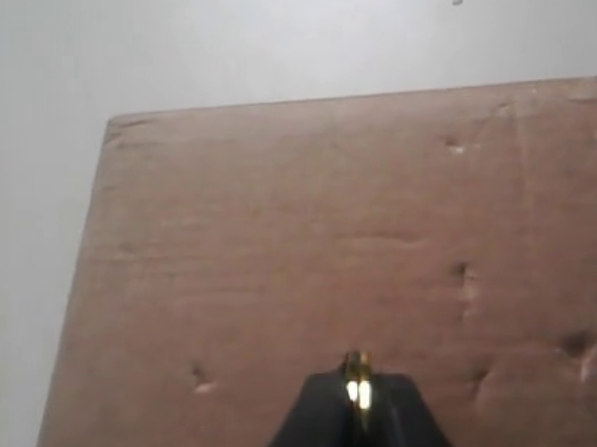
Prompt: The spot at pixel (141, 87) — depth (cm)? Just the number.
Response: 35.2

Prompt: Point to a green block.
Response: no green block in view

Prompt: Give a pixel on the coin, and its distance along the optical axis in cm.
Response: not in frame

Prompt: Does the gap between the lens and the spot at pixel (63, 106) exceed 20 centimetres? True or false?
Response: true

